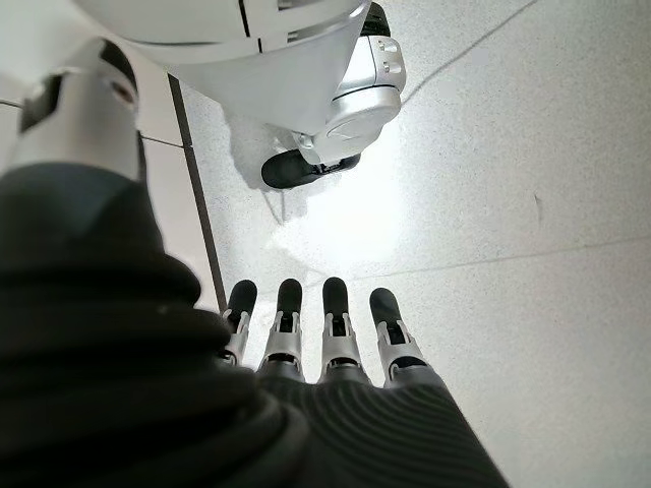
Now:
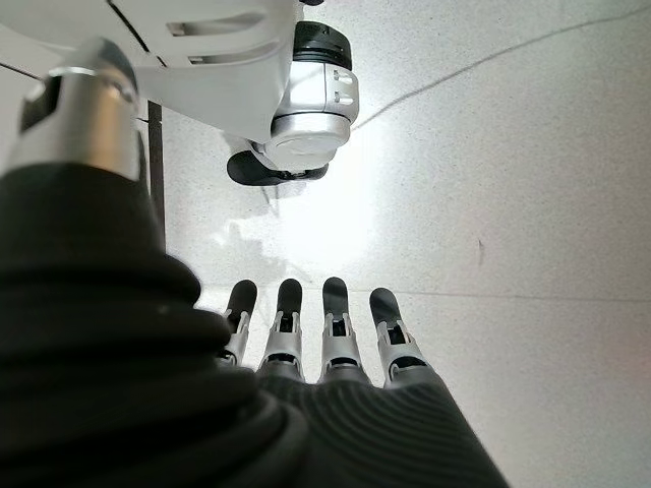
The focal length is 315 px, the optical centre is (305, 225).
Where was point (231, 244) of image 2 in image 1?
[278, 249]
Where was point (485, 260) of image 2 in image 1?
[545, 214]
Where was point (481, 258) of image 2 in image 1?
[540, 213]
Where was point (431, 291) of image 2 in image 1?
[493, 257]
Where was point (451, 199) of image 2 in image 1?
[495, 159]
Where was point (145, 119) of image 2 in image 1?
[180, 145]
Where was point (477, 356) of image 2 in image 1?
[555, 315]
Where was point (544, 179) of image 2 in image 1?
[592, 116]
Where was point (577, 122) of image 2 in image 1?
[614, 50]
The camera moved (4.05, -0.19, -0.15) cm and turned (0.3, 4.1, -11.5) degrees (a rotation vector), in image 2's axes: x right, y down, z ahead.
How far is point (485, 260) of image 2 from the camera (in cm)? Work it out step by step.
In image 1: (545, 214)
Lens distortion: too large to triangulate
Depth by eye ≈ 62.8 cm
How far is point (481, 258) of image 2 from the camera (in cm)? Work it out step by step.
In image 1: (540, 213)
Lens distortion: too large to triangulate
Depth by eye ≈ 62.7 cm
